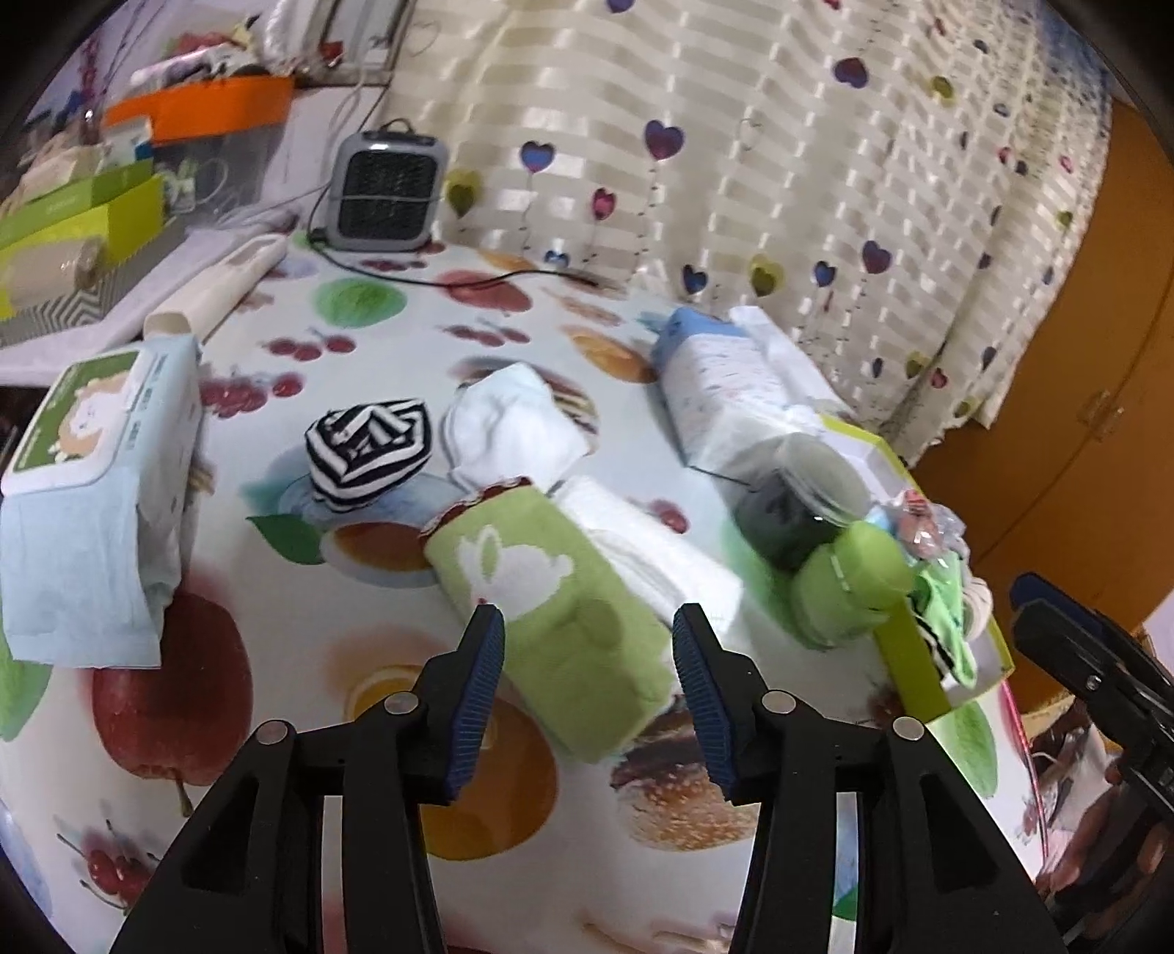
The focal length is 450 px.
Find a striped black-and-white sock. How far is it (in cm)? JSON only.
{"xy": [367, 450], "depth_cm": 18.3}
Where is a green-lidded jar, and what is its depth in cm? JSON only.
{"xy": [852, 586], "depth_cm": 19.9}
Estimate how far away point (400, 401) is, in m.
0.218
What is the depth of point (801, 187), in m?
0.533
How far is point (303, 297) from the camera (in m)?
0.294
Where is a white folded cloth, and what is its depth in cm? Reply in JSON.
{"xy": [645, 550], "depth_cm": 20.2}
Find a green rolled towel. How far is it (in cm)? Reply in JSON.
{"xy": [558, 595], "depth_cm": 16.1}
